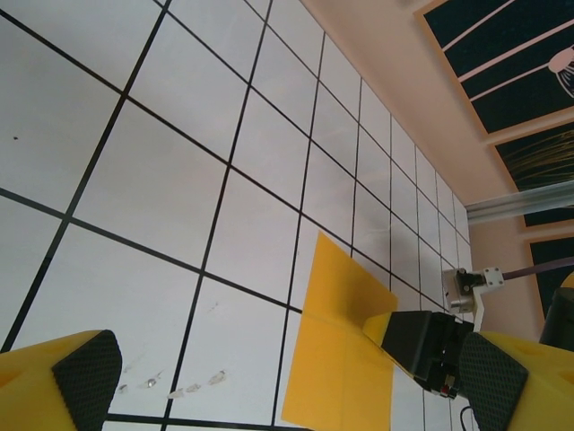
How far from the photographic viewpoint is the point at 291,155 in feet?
1.270

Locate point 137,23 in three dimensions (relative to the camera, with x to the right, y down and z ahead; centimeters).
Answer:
(-11.6, -15.2, 27.6)

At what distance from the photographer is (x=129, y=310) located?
8.83 inches

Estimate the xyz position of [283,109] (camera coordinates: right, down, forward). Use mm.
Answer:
(-2, -120, 395)

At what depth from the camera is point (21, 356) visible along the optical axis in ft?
0.247

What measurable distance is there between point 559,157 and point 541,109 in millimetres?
166

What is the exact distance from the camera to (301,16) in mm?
470

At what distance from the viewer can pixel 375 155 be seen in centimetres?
54.8

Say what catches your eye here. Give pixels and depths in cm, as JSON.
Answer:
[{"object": "paper", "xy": [345, 360], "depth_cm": 38.1}]

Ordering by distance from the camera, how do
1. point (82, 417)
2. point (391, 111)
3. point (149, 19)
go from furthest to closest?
1. point (391, 111)
2. point (149, 19)
3. point (82, 417)

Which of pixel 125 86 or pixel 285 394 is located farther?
pixel 285 394

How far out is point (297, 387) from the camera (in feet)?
1.045

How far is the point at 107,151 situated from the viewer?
236mm

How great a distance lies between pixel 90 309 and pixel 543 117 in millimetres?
774

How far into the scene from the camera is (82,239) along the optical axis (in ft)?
0.699

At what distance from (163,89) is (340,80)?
1.018ft

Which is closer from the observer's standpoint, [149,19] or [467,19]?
[149,19]

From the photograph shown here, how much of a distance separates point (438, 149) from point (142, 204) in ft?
2.184
